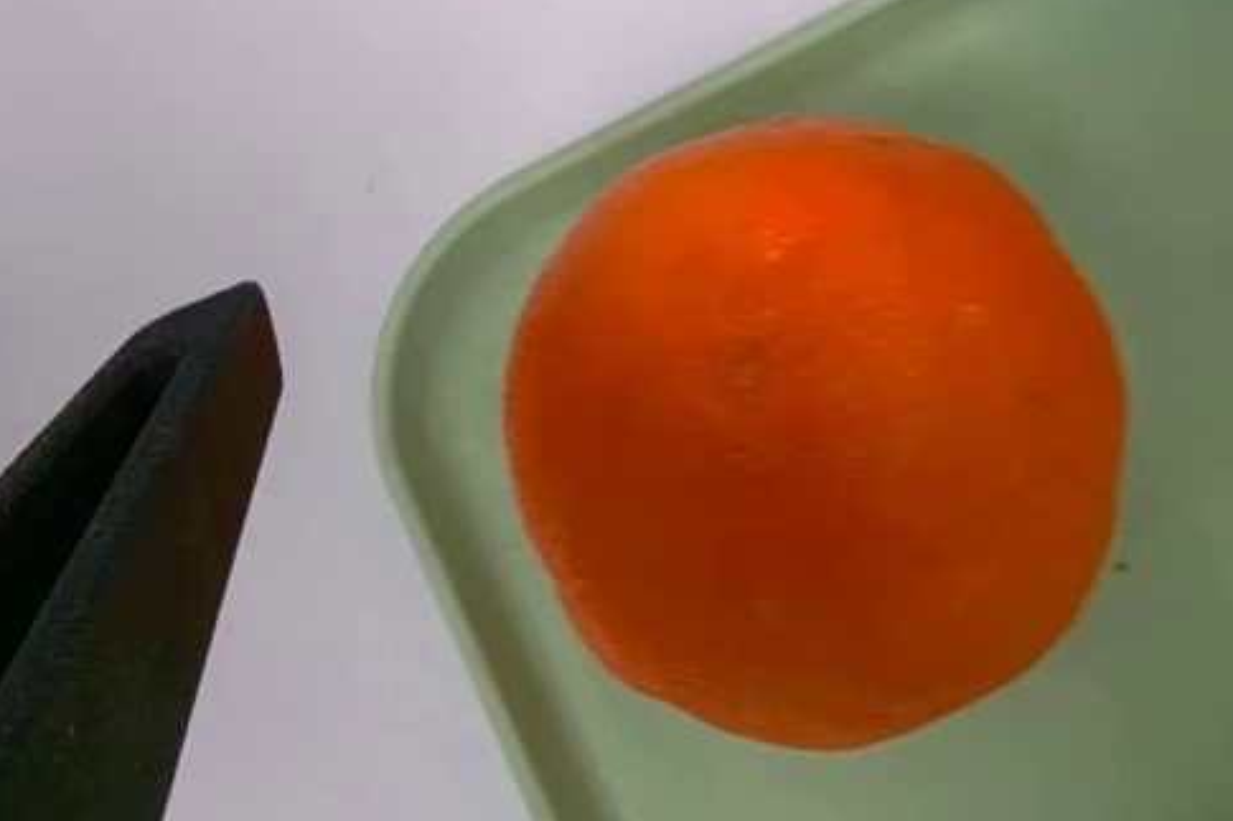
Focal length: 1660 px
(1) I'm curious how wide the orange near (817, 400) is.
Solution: 2.6 in
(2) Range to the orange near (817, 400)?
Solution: 6.5 in
